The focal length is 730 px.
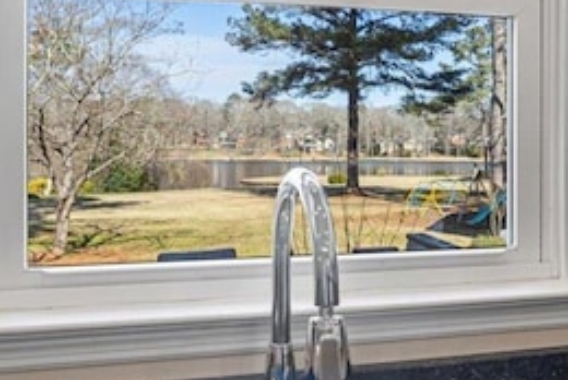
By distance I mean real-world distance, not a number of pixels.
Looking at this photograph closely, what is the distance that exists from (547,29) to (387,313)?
53 cm

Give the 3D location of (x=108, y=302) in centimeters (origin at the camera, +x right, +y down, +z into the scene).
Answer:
(-24, 16, 106)

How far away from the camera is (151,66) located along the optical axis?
1095 mm

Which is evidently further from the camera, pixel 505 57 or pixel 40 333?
pixel 505 57

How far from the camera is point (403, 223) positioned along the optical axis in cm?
119

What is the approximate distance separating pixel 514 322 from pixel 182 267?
0.52 m

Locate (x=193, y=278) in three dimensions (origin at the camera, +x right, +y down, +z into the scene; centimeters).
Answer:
(-13, 13, 110)

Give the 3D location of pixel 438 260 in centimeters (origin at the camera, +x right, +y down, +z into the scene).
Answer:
(25, 11, 117)

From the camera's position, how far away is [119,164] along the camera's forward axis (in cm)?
110

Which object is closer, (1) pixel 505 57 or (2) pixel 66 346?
(2) pixel 66 346

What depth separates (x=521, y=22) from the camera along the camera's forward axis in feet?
3.83

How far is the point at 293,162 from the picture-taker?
1148 mm

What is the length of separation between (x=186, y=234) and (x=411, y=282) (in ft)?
1.17

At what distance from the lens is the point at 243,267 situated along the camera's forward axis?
112 centimetres

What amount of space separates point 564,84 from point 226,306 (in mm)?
641

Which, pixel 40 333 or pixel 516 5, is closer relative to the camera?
pixel 40 333

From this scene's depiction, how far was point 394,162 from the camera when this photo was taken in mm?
1183

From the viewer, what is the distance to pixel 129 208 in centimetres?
111

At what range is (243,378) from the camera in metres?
1.06

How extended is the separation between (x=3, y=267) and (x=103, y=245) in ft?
0.45

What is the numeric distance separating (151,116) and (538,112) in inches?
24.3
